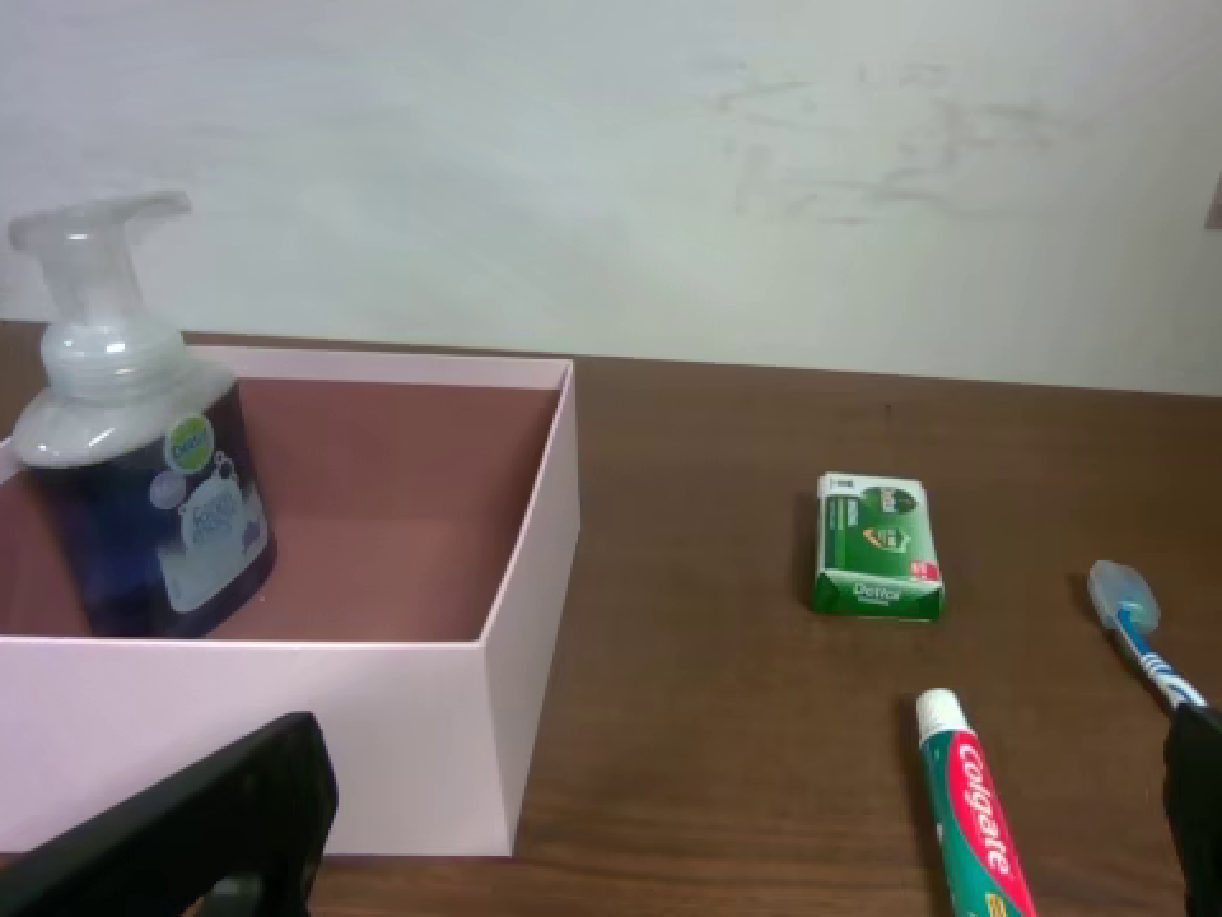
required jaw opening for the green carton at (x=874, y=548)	0.05 m
